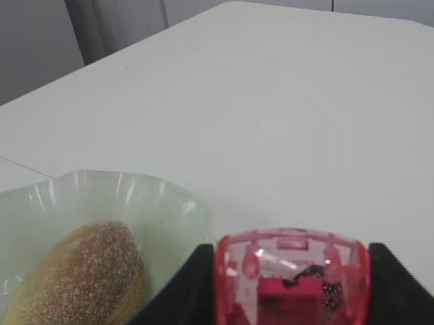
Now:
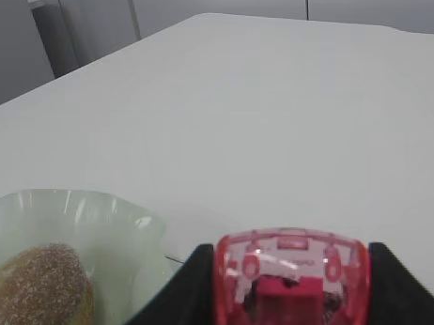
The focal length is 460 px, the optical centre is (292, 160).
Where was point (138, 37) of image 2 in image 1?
[166, 24]
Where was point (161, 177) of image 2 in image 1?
[197, 162]
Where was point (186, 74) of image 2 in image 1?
[216, 64]
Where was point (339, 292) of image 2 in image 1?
moved
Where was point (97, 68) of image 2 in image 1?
[130, 54]
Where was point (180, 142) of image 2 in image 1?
[213, 130]
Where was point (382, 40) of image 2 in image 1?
[407, 35]
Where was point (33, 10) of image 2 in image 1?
out of view
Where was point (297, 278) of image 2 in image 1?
moved
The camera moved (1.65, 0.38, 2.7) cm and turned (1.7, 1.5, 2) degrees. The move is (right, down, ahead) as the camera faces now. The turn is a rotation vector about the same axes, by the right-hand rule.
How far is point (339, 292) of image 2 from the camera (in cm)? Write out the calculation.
Match in image 1: it moved, so can't triangulate
Estimated depth ~ 9.9 cm
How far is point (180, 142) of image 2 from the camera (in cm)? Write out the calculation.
Match in image 1: (213, 130)
Lens distortion: small
Corrected for the turn = (213, 130) rotated by (-1.7, -1.5, -2) degrees = (200, 147)
Disparity in x = 200 - 180 = 20 px
Pixels from centre = 200 - 292 = -92 px
Depth = (focal length * move right - pixels from centre * move ahead) / disparity = (460 * 1.65 - (-92) * 2.7) / 20 = (759 - (-248.4)) / 20 = 1007.4 / 20 = 50.4 cm
